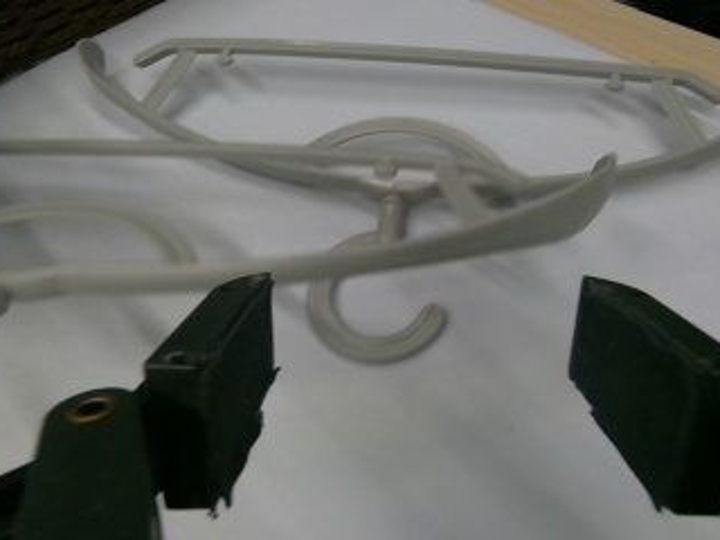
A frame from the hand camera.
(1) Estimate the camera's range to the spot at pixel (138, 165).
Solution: 28.7 centimetres.
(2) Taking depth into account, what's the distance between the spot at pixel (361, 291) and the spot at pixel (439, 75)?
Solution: 16.6 centimetres.
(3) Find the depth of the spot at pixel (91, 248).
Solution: 25.7 centimetres.
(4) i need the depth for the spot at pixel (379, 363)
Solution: 21.2 centimetres.
